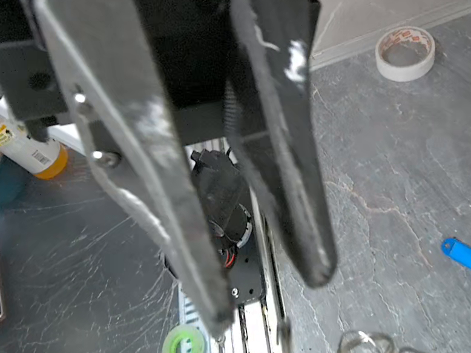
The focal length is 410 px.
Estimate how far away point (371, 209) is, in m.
0.54
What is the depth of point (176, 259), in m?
0.09
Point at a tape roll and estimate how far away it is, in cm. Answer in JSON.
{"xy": [404, 54], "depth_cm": 65.9}
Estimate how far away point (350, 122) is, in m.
0.62
